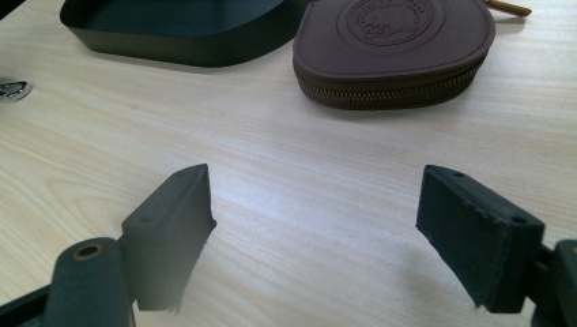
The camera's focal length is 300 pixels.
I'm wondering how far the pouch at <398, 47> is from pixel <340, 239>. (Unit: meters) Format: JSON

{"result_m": 0.106}

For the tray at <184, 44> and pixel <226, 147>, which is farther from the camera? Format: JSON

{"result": "tray at <184, 44>"}

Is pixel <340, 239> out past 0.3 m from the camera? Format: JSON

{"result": false}

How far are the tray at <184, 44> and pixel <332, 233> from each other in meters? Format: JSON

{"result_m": 0.179}

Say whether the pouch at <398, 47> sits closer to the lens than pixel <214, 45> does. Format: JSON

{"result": true}

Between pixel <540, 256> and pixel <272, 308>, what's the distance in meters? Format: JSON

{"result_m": 0.103}

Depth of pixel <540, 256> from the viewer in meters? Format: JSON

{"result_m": 0.064}

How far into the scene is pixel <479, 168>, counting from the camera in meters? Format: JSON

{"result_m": 0.141}

